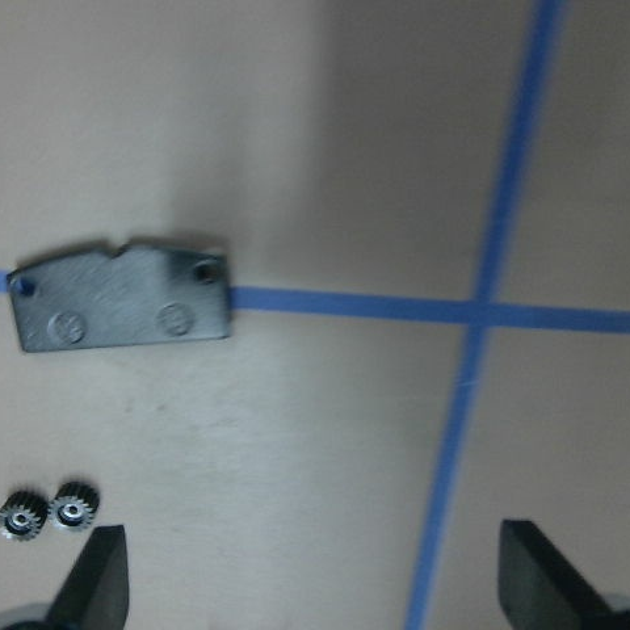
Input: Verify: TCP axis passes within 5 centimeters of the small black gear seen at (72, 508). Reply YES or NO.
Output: NO.
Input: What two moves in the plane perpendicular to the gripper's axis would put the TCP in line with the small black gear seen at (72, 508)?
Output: Left 10.5 centimeters; down 4.9 centimeters.
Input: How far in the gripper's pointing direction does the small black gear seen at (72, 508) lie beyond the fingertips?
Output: 12.7 centimeters.
